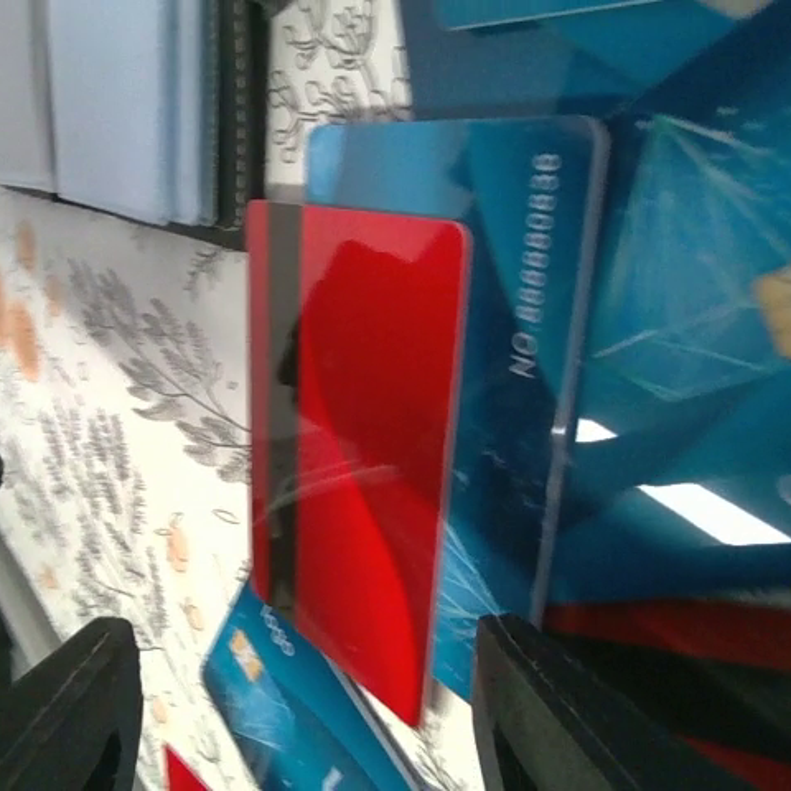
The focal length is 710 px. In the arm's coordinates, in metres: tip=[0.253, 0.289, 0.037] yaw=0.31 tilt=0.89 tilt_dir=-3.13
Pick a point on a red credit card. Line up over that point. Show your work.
Red credit card: at (358, 272)
Where the gripper would land: (441, 595)
Error right in the picture ~ -0.018 m
Error up in the picture ~ 0.050 m
Picture right, in the arm's axes = (cos(yaw), sin(yaw)) = (cos(0.31), sin(0.31)) = (0.952, 0.305)
Picture up, in the arm's axes = (-sin(yaw), cos(yaw)) = (-0.305, 0.952)
Move = error right * picture right + error up * picture up = -0.018 * (0.952, 0.305) + 0.050 * (-0.305, 0.952) = (-0.032, 0.042) m
New position = tip + move = (0.253, 0.289) + (-0.032, 0.042) = (0.221, 0.331) m
Length of the move = sqrt((-0.032)**2 + 0.042**2) = 0.053 m
Lined up before moving (within 0.02 m)? 0.053 >= 0.02, so no
